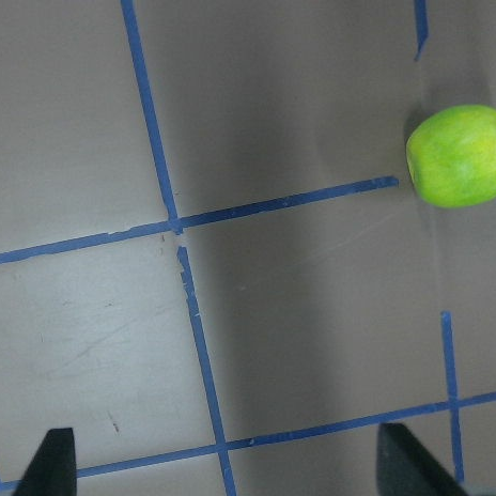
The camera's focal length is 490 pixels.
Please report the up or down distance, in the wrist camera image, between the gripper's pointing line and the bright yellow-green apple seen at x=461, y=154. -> Looks like 114mm up.
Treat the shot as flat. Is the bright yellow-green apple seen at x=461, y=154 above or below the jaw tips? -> In the shot, the bright yellow-green apple seen at x=461, y=154 is above the jaw tips.
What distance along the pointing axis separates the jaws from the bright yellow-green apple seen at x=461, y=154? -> Roughly 240mm ahead of the tips.
